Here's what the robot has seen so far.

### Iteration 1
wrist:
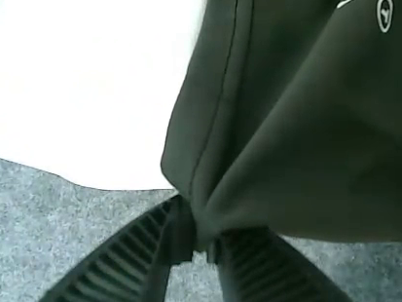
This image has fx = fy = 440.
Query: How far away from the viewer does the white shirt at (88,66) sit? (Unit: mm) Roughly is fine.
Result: 166 mm
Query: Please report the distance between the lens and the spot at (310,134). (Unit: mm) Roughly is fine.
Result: 137 mm
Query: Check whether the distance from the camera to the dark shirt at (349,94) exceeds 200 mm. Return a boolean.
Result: false

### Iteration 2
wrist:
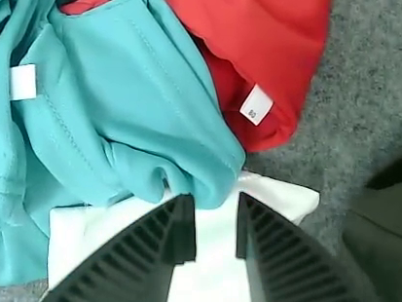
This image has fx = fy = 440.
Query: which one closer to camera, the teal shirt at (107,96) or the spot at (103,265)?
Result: the spot at (103,265)
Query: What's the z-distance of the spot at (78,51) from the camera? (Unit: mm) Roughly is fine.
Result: 165 mm
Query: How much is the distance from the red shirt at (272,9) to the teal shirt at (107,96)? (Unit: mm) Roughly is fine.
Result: 72 mm
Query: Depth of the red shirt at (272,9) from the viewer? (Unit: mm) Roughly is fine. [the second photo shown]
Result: 172 mm

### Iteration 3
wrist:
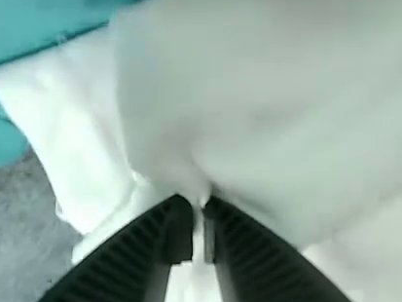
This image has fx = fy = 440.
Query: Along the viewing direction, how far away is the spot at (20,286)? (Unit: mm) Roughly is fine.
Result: 178 mm
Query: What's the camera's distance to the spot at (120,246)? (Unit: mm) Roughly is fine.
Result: 102 mm
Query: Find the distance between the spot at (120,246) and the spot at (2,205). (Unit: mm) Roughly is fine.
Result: 72 mm
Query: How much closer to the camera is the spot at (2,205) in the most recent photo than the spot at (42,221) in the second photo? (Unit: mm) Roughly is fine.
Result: 40 mm
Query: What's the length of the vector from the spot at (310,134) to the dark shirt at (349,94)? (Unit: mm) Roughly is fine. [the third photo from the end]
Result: 18 mm

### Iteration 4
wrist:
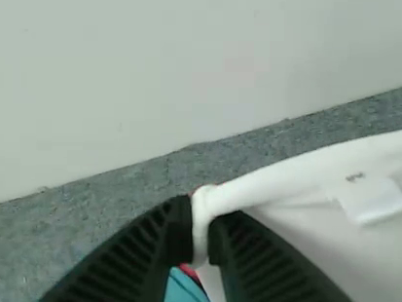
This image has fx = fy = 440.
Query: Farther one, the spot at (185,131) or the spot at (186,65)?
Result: the spot at (185,131)
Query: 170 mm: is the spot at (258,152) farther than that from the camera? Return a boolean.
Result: true
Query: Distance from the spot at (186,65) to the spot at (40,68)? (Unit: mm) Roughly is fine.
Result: 110 mm
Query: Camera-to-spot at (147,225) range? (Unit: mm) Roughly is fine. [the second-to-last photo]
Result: 111 mm
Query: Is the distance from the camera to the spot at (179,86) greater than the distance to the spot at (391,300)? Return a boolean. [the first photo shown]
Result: false
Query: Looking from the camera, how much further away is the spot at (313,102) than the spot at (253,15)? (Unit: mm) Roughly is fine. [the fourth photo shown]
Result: 77 mm
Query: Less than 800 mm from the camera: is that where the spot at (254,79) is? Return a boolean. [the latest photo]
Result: true
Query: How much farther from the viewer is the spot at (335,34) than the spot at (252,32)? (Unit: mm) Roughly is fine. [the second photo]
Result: 48 mm
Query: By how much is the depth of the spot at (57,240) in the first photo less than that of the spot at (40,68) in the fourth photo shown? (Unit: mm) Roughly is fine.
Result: 88 mm
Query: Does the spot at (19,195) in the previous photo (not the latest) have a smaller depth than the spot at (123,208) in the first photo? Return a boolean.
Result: true
